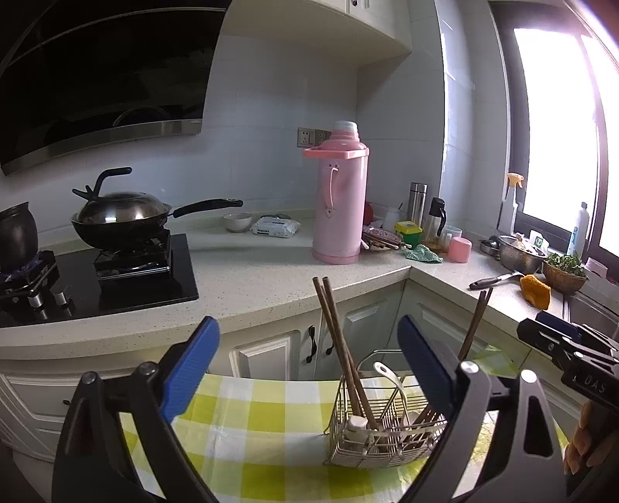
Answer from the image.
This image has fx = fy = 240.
Give the depth of the point at [382, 256] relative to the camera. (Unit: inches) Digits only.
=> 27.1
Is the point at [318, 270] less than 10 in out from the lens? Write 1 for yes and 0 for no.
=> 0
How far into the scene is the point at [111, 265], counting from the camera in inches? Digits only.
=> 17.1
What depth would a depth sensor at the camera report for the point at [260, 325] in inches? Digits only.
=> 18.3
camera distance: the point at [336, 89] less than the point at [259, 240]? Write 1 for yes and 0 for no.
=> 0
Depth of the point at [282, 177] from the viewer in inches? Digits only.
=> 38.7
